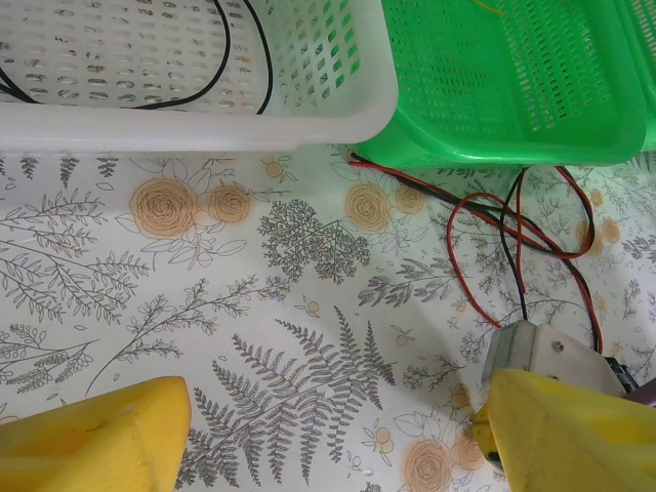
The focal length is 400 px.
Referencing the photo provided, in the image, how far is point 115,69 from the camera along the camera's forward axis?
25.6 centimetres

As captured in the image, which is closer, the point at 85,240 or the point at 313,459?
the point at 85,240

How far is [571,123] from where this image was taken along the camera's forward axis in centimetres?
36.1

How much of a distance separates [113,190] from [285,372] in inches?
6.14

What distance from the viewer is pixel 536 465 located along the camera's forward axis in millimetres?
72

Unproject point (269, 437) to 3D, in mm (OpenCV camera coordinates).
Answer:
(-38, 117, 243)

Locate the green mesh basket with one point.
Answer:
[492, 92]

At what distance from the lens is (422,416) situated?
0.943ft

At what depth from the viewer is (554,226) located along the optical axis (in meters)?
0.395

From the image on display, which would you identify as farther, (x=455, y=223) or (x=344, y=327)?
(x=455, y=223)

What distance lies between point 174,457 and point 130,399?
18mm

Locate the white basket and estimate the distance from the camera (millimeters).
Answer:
(205,128), 163 millimeters

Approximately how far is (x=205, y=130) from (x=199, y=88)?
0.442ft

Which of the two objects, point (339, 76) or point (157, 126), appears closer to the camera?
point (157, 126)

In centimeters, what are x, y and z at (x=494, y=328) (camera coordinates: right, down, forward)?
(13.7, 6.9, 33.3)

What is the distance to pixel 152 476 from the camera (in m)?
0.076

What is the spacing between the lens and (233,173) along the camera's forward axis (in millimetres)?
275

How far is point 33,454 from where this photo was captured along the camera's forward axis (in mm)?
63

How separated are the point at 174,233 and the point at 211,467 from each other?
141 mm
